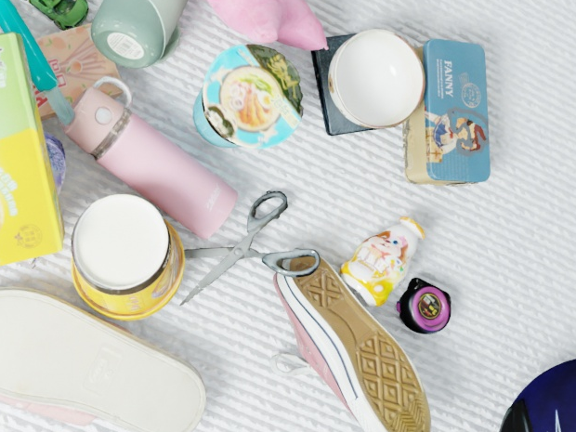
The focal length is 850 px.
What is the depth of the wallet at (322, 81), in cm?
102.4
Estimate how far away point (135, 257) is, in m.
0.797
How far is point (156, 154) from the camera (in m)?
0.877
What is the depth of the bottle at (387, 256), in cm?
97.0
